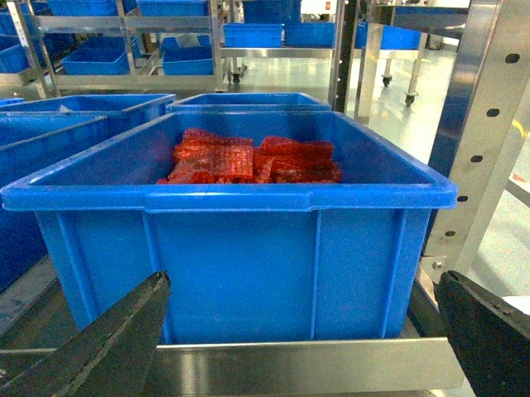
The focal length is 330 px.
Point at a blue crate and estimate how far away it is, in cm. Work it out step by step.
Position in the image: (233, 265)
Endpoints: (40, 224), (429, 213)
Span in pixels = √((429 − 40)² + (224 − 213)²) = 389 px
Physical span ≈ 30.8 cm
Distance = focal length × physical span ÷ span in pixels = 330 × 30.8 ÷ 389 = 26.1 cm
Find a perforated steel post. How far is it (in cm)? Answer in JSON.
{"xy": [489, 108], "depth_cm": 31.6}
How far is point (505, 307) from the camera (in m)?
0.082
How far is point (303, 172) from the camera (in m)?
0.587
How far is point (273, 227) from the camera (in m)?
0.256
